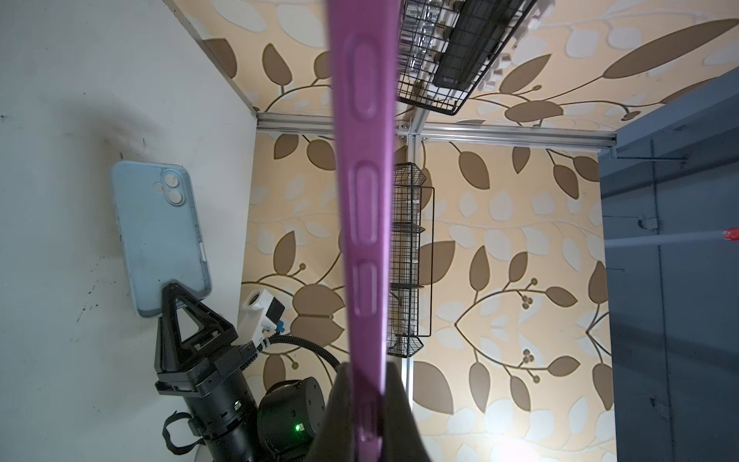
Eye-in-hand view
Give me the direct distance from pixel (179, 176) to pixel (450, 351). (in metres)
Around 0.653 m.
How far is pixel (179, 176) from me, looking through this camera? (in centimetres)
Around 31.8 cm.
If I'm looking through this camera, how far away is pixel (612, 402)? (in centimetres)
Around 64.1 cm.
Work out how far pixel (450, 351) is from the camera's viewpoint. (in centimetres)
Around 65.0 cm.
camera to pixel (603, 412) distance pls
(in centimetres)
Around 63.7 cm.
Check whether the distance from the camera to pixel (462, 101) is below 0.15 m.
Nope.
